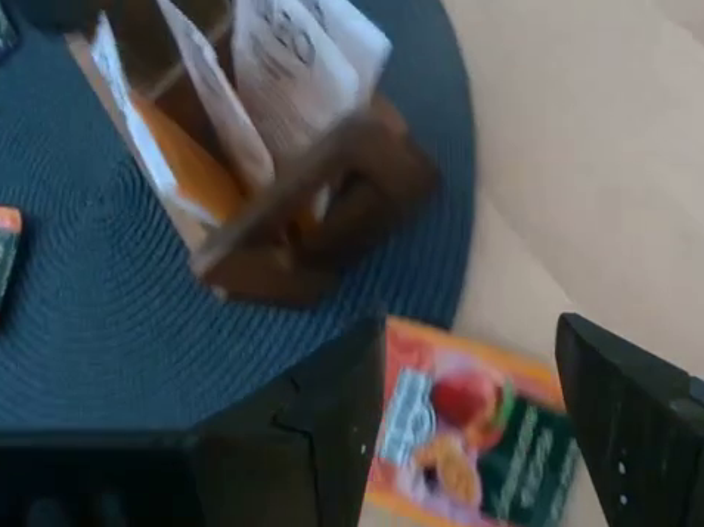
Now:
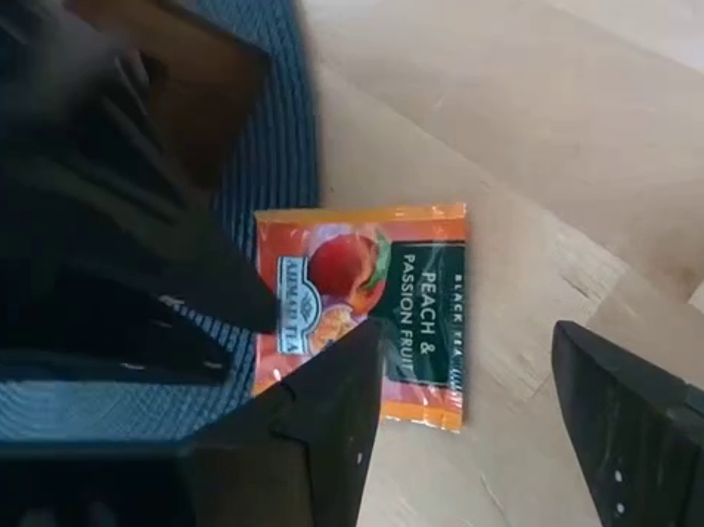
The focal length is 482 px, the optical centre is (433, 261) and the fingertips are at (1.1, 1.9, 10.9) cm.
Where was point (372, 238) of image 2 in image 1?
[501, 381]
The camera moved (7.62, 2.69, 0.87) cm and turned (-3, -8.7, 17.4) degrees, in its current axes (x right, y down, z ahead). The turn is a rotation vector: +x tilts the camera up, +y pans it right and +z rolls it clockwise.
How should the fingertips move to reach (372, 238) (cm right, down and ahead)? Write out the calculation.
Match in image 1: (501, 381)
Lens distortion: small
Corrected for the turn = (501, 381) rotated by (3, 8.7, -17.4) degrees = (606, 321)
Parallax in x = 606 − 372 = 234 px
Pixels from centre = 606 − 433 = 173 px
Depth = (focal length × move right − pixels from centre × move ahead) / parallax = (482 × 7.62 − 173 × 0.87) / 234 = (3672.84 − 150.51) / 234 = 3522.33 / 234 = 15.1 cm
Right of the camera = (x − centre x) × depth / focal length = (372 − 433) × 15.1 / 482 = -1.9 cm
Down from the camera = (y − centre y) × depth / focal length = (238 − 261) × 15.1 / 482 = -0.7 cm
Offset = (right, down, depth) − fingertips = (-1.9, -0.7, 15.1) − (1.1, 1.9, 10.9) = (-3.0, -2.6, 4.2) cm
Would closing now pinch that exact spot? no
